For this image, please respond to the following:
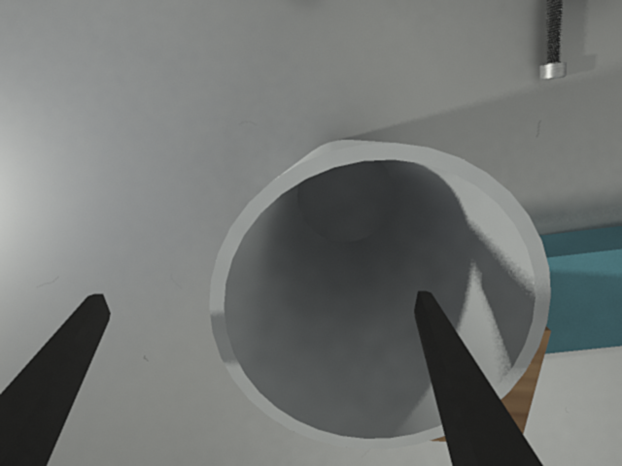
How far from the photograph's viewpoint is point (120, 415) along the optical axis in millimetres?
233

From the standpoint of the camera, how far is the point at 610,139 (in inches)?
7.31

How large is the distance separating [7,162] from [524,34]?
0.742 ft

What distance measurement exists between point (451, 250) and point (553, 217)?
3.81 inches

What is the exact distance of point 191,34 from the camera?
6.91 inches

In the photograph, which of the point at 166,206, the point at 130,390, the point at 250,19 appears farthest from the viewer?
the point at 130,390

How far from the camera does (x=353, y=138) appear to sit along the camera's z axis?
0.187 metres

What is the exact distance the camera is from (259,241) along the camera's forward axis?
116 millimetres

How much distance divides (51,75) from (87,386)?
154 millimetres

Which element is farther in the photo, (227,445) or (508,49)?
(227,445)

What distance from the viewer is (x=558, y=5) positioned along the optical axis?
0.540 feet

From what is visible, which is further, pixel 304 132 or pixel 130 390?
pixel 130 390

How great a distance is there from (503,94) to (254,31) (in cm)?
10.6

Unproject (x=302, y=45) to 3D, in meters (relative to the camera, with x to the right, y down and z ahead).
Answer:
(-0.003, -0.076, 0.176)

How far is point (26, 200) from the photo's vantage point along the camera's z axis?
0.198 m

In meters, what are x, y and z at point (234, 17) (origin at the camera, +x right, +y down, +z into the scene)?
(-0.030, -0.086, 0.173)

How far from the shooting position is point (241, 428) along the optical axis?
23.5 cm

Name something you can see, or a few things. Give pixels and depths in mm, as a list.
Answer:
- bolt (553, 42): 168 mm
- cup (359, 284): 161 mm
